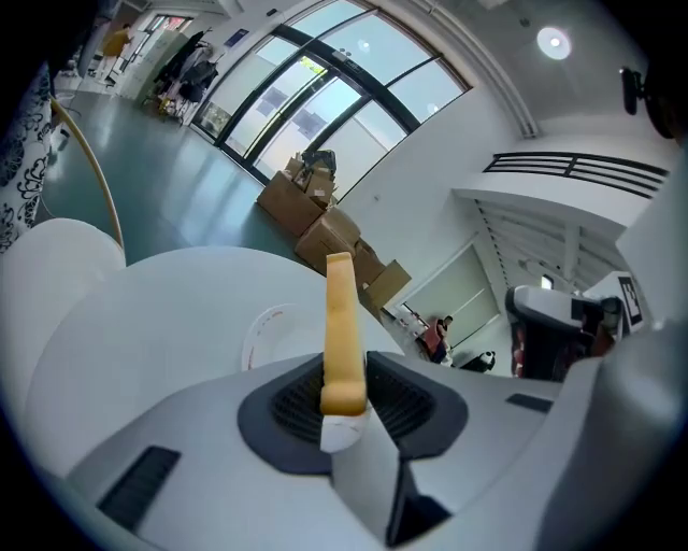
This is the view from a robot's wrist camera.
Between the surface at <403, 147> and the surface at <474, 236>, the one closer to the camera is the surface at <403, 147>.
Looking through the camera, the surface at <281, 196> is about one hundred ninety-two centimetres away.
The camera is separated from the surface at <341, 175> by two hundred fifty-seven centimetres.
